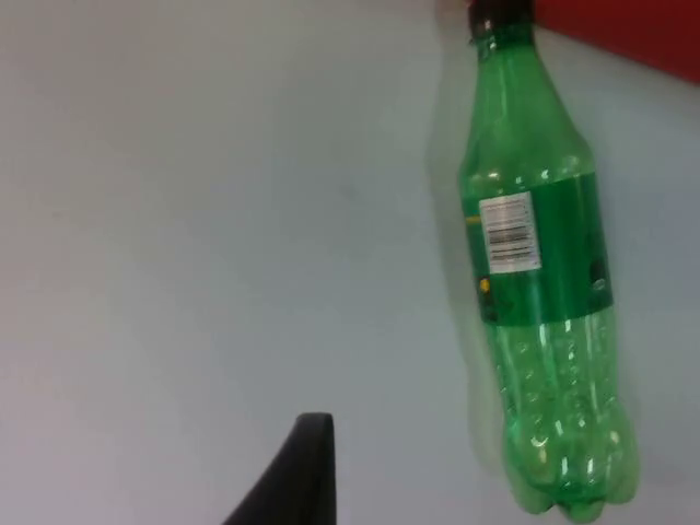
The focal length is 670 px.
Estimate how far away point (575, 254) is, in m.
0.293
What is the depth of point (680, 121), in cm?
35.0
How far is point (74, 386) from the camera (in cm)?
33.0
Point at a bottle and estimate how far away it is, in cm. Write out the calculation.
Position in the image: (528, 191)
Edge pixels: (474, 269), (605, 250)
Size in pixels = sqrt((605 - 474)^2 + (269 - 250)^2) = 132 px
True size ≈ 5.8 cm
Depth = focal length * true size / size in pixels = 670 * 5.8 / 132 = 29.4 cm
